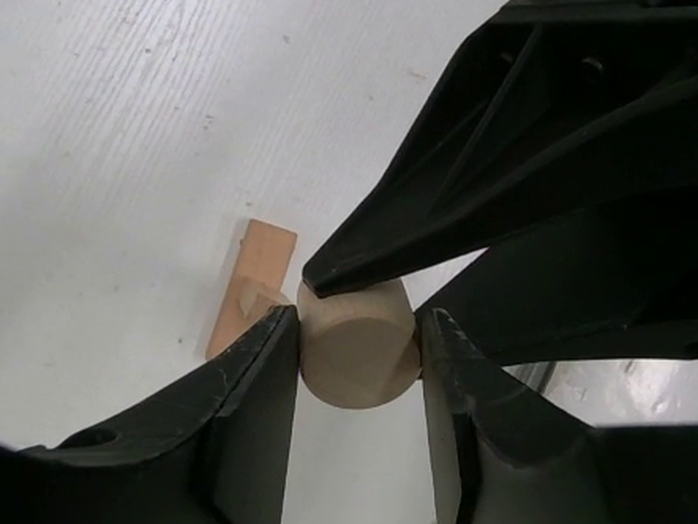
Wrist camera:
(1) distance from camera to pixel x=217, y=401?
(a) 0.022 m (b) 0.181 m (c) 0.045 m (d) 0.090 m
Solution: d
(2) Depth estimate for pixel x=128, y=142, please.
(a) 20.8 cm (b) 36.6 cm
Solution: b
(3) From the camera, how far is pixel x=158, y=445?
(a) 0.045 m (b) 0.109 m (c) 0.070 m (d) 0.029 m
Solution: c
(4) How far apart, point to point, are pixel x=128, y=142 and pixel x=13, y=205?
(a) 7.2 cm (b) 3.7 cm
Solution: a
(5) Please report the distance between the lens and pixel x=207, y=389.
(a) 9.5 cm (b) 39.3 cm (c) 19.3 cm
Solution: a
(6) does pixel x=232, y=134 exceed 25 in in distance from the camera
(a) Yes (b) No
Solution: b
